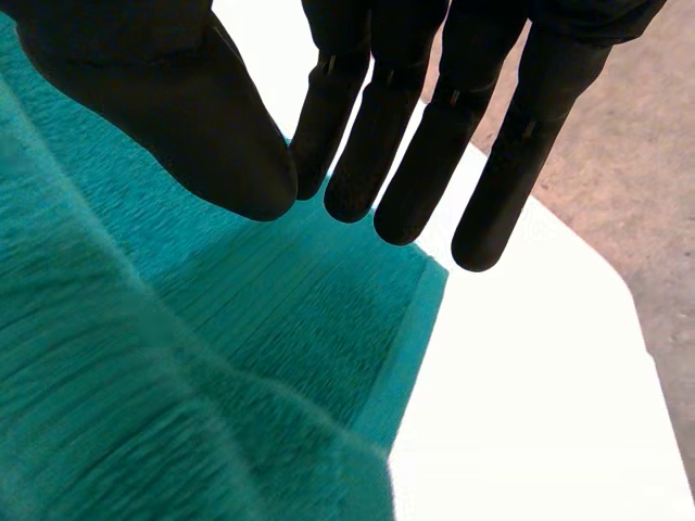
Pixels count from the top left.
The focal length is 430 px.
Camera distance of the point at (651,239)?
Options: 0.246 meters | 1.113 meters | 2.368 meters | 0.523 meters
0.523 meters
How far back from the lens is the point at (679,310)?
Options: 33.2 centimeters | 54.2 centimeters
54.2 centimeters
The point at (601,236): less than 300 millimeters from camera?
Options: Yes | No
No
